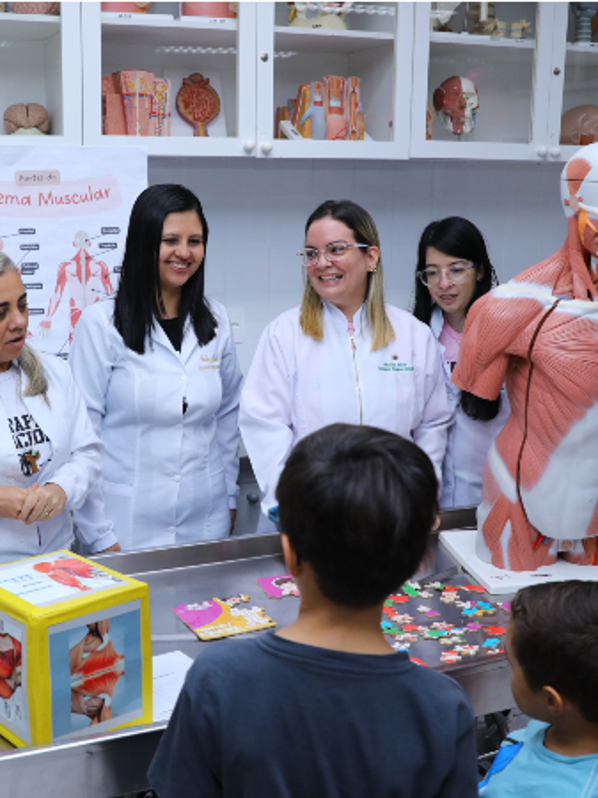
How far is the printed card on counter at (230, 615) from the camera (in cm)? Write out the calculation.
Opposite edges: (173, 609), (275, 624)
Real span: about 17.6 cm
Span in the image = sqrt((275 - 173)^2 + (624 - 609)^2) = 103 px
Focal length: about 940 px
Depth = focal length * real span / span in the image = 940 * 17.6 / 103 = 160.6 cm
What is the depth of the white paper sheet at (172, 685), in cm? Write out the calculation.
Opposite edges: (168, 652), (168, 720)
Real span: about 10.0 cm
Span in the image = 720 - 652 = 68 px
Depth = focal length * real span / span in the image = 940 * 10.0 / 68 = 138.2 cm
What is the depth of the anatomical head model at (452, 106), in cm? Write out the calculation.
Opposite edges: (458, 76), (458, 138)
Real span: about 21.0 cm
Span in the image = 138 - 76 = 62 px
Depth = focal length * real span / span in the image = 940 * 21.0 / 62 = 318.4 cm
